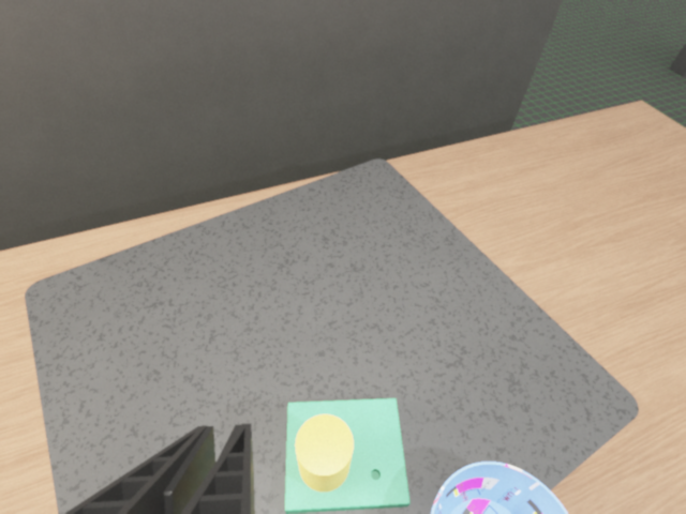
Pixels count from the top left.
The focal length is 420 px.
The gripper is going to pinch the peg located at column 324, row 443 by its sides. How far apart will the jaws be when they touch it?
Around 0.033m.

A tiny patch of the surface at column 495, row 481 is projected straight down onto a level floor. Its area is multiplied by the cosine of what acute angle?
Around 66 degrees.

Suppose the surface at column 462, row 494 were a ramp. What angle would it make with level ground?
Around 58 degrees.

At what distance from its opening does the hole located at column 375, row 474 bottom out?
Around 0.006m.

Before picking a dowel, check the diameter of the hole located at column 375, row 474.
Around 0.007m.

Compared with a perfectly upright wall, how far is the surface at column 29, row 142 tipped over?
Around 0 degrees.

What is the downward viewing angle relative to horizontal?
Around 50 degrees.

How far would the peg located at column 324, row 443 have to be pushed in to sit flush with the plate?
Around 0.046m.

